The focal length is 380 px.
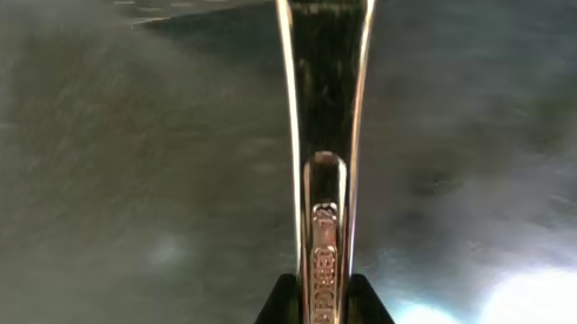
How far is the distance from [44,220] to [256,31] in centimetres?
23.8

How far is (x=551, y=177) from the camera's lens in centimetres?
20.8

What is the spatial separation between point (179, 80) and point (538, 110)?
0.249m

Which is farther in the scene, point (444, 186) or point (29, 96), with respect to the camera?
point (29, 96)

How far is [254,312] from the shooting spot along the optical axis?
10.25 inches

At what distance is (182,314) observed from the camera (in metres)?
0.278

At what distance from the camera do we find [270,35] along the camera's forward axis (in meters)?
0.277

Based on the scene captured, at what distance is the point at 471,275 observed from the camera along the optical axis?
0.218 metres

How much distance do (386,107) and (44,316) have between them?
1.037ft

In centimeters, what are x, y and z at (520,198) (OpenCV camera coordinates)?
(13.5, 2.2, 21.3)

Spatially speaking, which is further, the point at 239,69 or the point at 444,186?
the point at 239,69

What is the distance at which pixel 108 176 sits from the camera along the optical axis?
31.4 centimetres

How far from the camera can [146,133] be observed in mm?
306

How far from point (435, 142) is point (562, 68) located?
83mm

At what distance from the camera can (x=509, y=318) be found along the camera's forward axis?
0.686 feet

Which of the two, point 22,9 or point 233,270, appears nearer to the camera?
point 233,270

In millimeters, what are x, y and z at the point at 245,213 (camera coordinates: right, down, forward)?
(-30, 36, 271)
